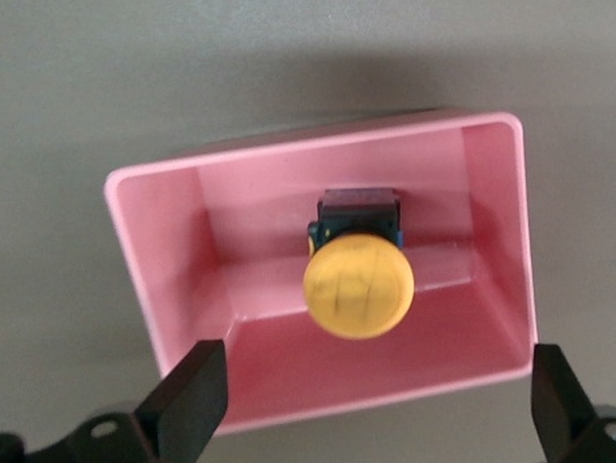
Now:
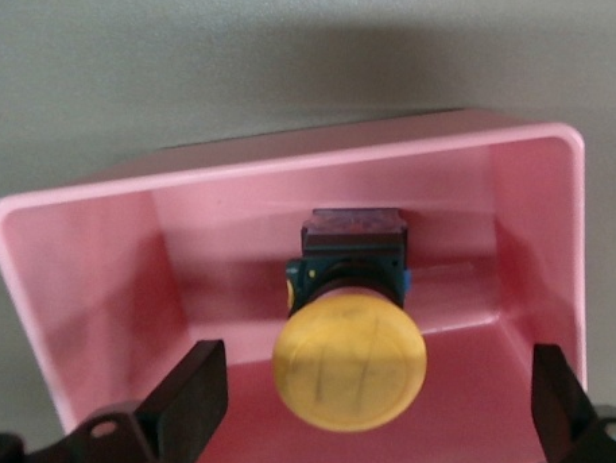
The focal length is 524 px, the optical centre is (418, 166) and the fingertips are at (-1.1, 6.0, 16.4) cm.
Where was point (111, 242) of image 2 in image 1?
[175, 212]
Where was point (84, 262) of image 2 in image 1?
[160, 225]
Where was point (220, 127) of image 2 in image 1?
[252, 126]
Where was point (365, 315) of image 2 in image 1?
[369, 248]
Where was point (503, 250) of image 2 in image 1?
[476, 221]
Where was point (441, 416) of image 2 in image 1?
[431, 344]
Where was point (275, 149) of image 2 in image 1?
[295, 136]
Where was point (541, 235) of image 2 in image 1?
[499, 205]
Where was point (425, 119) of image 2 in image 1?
[410, 115]
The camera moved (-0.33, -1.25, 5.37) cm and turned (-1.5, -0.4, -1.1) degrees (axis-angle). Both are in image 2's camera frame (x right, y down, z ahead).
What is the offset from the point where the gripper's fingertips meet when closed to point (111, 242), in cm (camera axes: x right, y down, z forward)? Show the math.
Same point in image 1: (175, 212)
Lens distortion: small
With the camera's turn undone = (175, 212) rotated by (1.5, 0.4, 1.1) degrees = (179, 193)
Disparity in x = 179 - 111 = 68 px
Pixels from centre = 179 - 418 = -239 px
Depth = (focal length * move right - pixels from centre * move ahead) / disparity = (524 * (-0.33) - (-239) * 5.37) / 68 = (-172.92 - (-1283.43)) / 68 = 1110.51 / 68 = 16.3 cm
Right of the camera ~ -9.7 cm
Down from the camera ~ 2.4 cm
Offset = (right, down, depth) - fingertips = (-9.7, 2.4, 16.3) - (-1.1, 6.0, 16.4) = (-8.6, -3.6, -0.1) cm
Would closing now pinch that exact spot? no
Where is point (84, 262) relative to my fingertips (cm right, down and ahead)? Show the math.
Same point in image 1: (160, 225)
Lens distortion: small
With the camera's turn undone = (160, 225) rotated by (1.5, 0.4, 1.1) degrees = (164, 206)
Disparity in x = 164 - 84 = 80 px
Pixels from centre = 164 - 418 = -254 px
Depth = (focal length * move right - pixels from centre * move ahead) / disparity = (524 * (-0.33) - (-254) * 5.37) / 80 = (-172.92 - (-1363.98)) / 80 = 1191.06 / 80 = 14.9 cm
Right of the camera = (x - centre x) * depth / focal length = (84 - 418) * 14.9 / 524 = -9.5 cm
Down from the camera = (y - centre y) * depth / focal length = (262 - 166) * 14.9 / 524 = 2.7 cm
Offset = (right, down, depth) - fingertips = (-9.5, 2.7, 14.9) - (-1.1, 6.0, 16.4) = (-8.4, -3.3, -1.5) cm
Would closing now pinch that exact spot? no
